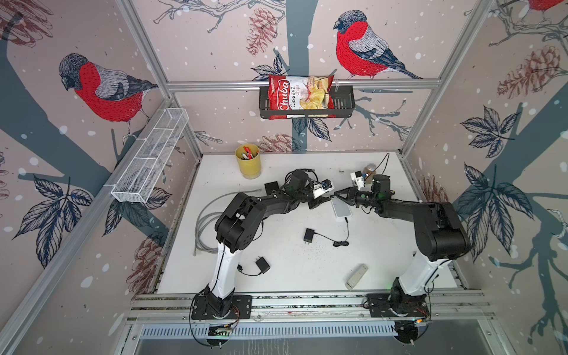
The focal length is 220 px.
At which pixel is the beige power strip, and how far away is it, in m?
(360, 271), 0.790 m
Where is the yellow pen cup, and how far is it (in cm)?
(249, 160), 100.3 cm
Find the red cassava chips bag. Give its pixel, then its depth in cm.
(285, 92), 88.8 cm
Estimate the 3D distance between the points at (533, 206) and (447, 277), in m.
0.382
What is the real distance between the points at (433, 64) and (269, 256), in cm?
104.2
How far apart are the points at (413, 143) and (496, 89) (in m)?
0.509
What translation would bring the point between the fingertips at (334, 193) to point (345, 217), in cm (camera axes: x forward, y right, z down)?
2.3, 5.5, 10.9
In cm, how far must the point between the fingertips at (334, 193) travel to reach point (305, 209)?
15.2
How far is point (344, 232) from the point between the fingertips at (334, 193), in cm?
17.2
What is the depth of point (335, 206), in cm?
98.0
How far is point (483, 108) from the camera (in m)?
0.741
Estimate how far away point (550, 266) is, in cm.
56.7
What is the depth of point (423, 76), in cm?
94.5
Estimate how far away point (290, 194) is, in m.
0.798
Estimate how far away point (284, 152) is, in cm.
126.9
